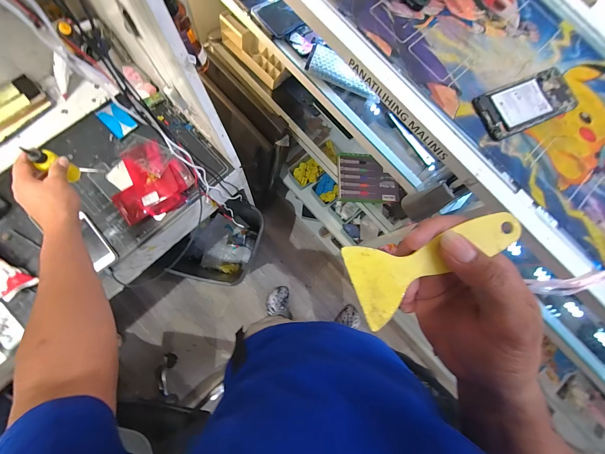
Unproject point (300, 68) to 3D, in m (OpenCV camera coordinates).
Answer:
(-0.004, -0.354, 0.572)

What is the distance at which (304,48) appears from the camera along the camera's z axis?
1.924ft

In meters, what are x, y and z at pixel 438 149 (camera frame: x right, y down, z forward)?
(0.199, -0.114, 0.375)

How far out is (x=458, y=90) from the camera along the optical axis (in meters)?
0.376

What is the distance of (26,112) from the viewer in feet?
1.890

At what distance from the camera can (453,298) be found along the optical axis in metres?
0.201

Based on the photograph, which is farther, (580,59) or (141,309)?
(141,309)

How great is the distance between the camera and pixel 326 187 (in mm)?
1030

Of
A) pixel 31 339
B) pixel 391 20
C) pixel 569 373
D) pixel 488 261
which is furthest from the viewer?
pixel 569 373

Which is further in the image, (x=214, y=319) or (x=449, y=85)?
(x=214, y=319)

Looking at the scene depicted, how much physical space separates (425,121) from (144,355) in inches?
57.88

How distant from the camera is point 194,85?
1.304ft

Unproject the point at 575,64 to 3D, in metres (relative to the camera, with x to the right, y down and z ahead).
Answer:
(0.424, -0.252, 0.396)

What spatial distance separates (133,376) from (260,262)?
0.771m

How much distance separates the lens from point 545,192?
359mm

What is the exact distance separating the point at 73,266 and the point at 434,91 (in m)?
0.579

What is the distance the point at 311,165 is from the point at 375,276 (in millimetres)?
942

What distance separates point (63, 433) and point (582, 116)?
728 mm

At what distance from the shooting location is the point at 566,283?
35.1 centimetres

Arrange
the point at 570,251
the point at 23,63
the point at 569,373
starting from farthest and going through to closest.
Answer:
the point at 569,373 > the point at 23,63 > the point at 570,251

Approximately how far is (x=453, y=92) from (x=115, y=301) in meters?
1.488

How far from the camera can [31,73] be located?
0.577 metres

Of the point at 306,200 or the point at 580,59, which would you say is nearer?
the point at 580,59
